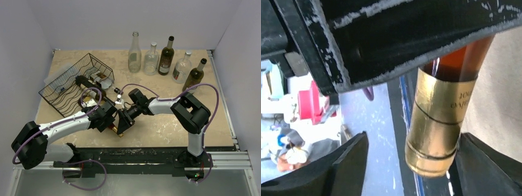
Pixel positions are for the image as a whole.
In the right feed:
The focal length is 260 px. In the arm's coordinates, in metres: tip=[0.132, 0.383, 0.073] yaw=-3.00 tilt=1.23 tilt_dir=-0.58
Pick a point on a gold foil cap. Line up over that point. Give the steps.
Gold foil cap: at (437, 123)
Going straight down, the gripper lands at: (503, 122)
Gap right in the image ≈ 0.023 m, ignoring height (the point only appears left of the landing spot because of the viewpoint)
Gap up in the image ≈ 0.012 m
Image right, in the arm's axes = (cos(yaw), sin(yaw)) = (cos(-3.00), sin(-3.00)) = (-0.990, -0.141)
Image up, in the arm's axes = (-sin(yaw), cos(yaw)) = (0.141, -0.990)
Move = gap right × image right + gap up × image up = 0.023 × (-0.990, -0.141) + 0.012 × (0.141, -0.990) = (-0.021, -0.015) m
Goal = tip + move = (0.132, 0.383) + (-0.021, -0.015) = (0.111, 0.368) m
Distance to move = √((-0.021)² + (-0.015)²) = 0.026 m
Lined up before moving (within 0.02 m)? 0.026 ≥ 0.02, so no
